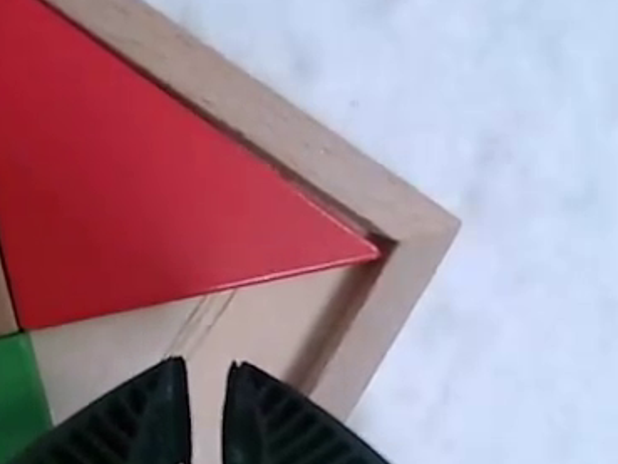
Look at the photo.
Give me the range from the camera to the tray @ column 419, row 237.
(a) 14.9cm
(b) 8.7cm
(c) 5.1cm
a

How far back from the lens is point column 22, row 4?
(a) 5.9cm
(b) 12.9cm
b

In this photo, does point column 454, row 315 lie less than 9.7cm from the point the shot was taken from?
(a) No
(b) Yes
a

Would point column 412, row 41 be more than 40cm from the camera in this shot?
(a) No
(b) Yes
a

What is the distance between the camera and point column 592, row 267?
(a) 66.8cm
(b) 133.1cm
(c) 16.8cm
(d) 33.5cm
c

